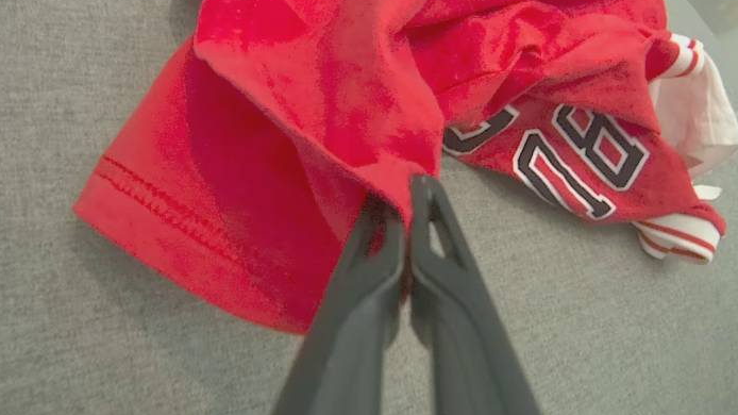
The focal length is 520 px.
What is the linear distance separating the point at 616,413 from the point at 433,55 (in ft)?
0.614

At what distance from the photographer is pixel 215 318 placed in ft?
0.552

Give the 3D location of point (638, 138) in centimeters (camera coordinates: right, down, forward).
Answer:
(12.3, -3.1, 23.0)

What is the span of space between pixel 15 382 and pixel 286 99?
102 mm

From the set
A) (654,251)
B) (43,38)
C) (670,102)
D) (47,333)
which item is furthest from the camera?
(654,251)

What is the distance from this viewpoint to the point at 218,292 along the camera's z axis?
14.4 centimetres

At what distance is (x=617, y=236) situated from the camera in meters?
0.287

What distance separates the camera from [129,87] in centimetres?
18.2

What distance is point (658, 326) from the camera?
11.07 inches

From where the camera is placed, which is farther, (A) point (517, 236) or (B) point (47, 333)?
(A) point (517, 236)

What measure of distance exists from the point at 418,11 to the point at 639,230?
196 millimetres

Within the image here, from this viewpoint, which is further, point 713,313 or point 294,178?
point 713,313

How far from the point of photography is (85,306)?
0.152m

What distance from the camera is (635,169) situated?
9.42 inches

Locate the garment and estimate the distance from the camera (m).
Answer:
(347,31), 0.155 m

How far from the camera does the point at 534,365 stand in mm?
227

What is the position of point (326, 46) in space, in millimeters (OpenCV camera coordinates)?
(-13, -50, 158)

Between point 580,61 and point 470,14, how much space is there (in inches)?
1.87
